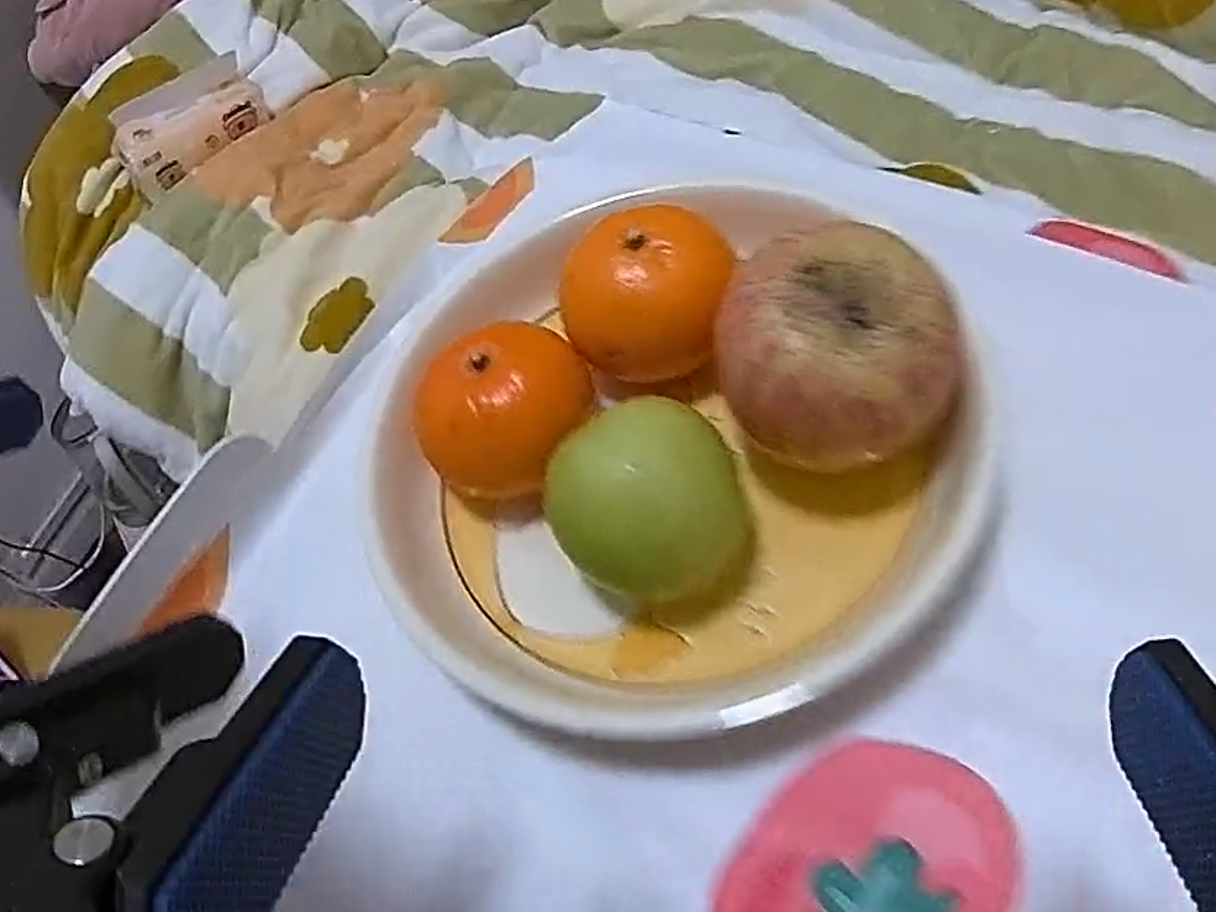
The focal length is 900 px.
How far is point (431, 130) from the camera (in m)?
0.766
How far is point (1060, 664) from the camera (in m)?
0.234
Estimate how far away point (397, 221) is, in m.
0.698
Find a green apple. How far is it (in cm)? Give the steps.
Pixel: (648, 512)
Edges: (593, 418), (705, 591)
Apparent size = sqrt((705 - 593)^2 + (591 - 418)^2) = 206 px
Actual size: about 5.5 cm
Depth = focal length * actual size / apparent size = 900 * 5.5 / 206 = 24.0 cm
